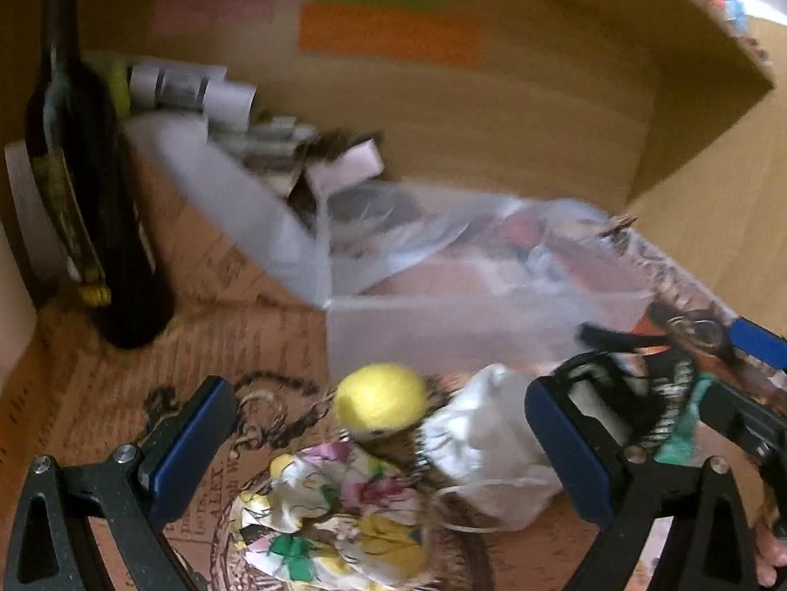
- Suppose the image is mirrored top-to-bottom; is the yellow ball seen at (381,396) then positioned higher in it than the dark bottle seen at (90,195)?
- Yes.
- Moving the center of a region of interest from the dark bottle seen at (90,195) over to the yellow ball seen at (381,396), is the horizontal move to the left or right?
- Right.
